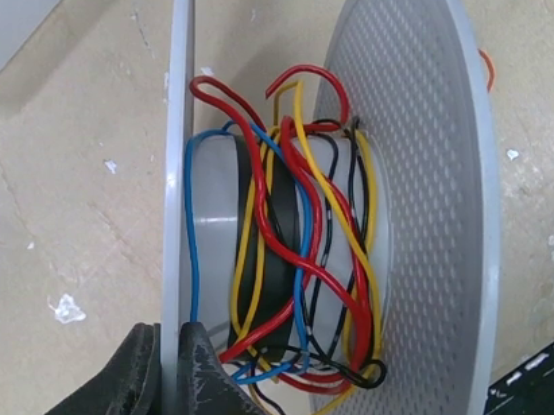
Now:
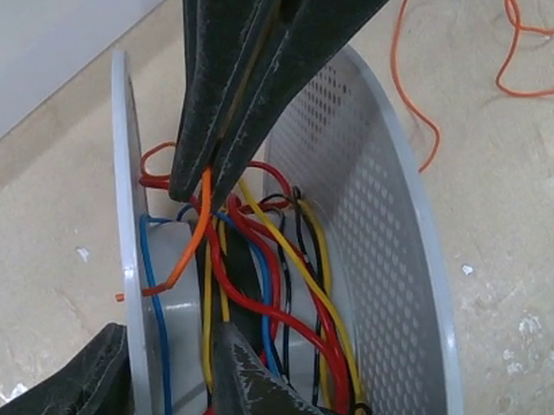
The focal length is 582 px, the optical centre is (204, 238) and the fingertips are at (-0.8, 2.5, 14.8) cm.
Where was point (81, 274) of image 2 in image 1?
[111, 186]
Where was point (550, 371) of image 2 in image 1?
out of view
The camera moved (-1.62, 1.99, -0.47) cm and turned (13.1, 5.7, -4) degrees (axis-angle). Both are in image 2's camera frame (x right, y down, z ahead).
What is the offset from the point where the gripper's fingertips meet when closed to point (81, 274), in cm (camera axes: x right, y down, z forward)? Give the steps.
In image 1: (111, 186)
Lens distortion: small
Without the rotation = (111, 186) rotated by (-13.1, -5.7, 4) degrees = (49, 311)
Parallax in y = 311 - 274 = 37 px
Pixels from centre = 311 - 238 = 73 px
Depth = (focal length * move down - pixels from centre * move ahead) / parallax = (582 * 1.99 - 73 * (-0.47)) / 37 = (1158.18 - (-34.31)) / 37 = 1192.49 / 37 = 32.2 cm
Right of the camera = (x - centre x) * depth / focal length = (81 - 204) * 32.2 / 582 = -6.8 cm
Down from the camera = (y - centre y) * depth / focal length = (274 - 238) * 32.2 / 582 = 2.0 cm
Offset = (right, down, depth) - fingertips = (-6.8, 2.0, 32.2) - (-0.8, 2.5, 14.8) = (-6.0, -0.5, 17.4) cm
Is that point where the fingertips would close? no
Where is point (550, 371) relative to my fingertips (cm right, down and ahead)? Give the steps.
In image 1: out of view, so can't triangulate
Depth by eye: about 31.7 cm
Right of the camera: about 19.1 cm
Down from the camera: about 7.3 cm
Offset = (right, down, depth) - fingertips = (19.1, 7.3, 31.7) - (-0.8, 2.5, 14.8) = (19.9, 4.8, 16.9) cm
Is that point where the fingertips would close? no
